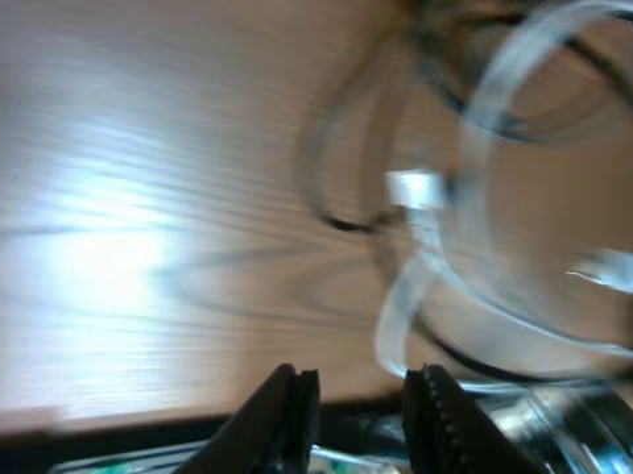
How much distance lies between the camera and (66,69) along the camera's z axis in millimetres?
201

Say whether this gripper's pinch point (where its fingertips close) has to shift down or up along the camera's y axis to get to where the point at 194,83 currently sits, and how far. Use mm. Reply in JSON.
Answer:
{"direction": "up", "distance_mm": 111}

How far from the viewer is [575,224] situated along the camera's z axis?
0.415m

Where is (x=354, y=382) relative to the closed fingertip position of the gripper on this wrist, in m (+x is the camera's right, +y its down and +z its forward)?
(0.031, 0.119, 0.353)

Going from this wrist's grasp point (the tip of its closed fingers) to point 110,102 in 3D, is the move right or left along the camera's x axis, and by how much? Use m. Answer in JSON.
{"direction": "left", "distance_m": 0.107}

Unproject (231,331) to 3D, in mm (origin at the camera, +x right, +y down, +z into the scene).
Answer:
(-65, 73, 340)

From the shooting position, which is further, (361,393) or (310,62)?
(361,393)

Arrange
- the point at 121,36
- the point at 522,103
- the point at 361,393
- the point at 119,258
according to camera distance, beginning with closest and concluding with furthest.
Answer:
the point at 121,36 < the point at 119,258 < the point at 522,103 < the point at 361,393

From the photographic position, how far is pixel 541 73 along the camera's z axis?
0.936 ft

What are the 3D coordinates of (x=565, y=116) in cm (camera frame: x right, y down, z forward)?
(19.6, -9.5, 31.8)

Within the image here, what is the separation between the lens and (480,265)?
0.400 metres

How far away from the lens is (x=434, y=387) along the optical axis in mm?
80

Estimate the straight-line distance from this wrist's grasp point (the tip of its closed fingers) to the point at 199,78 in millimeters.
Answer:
182

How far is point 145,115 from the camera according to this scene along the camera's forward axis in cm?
22.4

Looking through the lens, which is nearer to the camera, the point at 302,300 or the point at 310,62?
the point at 310,62

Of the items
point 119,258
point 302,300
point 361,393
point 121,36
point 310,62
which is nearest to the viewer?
point 121,36

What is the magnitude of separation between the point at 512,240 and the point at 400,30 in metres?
0.241

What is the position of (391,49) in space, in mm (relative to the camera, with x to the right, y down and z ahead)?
(43, -108, 242)

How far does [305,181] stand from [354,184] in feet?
0.117

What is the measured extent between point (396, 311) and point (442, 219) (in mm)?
105

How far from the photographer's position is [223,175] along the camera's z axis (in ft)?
0.844

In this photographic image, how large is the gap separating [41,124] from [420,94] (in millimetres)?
203

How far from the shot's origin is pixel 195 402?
1.241 feet

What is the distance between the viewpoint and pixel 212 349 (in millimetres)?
345

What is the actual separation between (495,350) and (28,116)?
51.8 centimetres

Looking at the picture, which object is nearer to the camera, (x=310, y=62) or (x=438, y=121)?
(x=310, y=62)
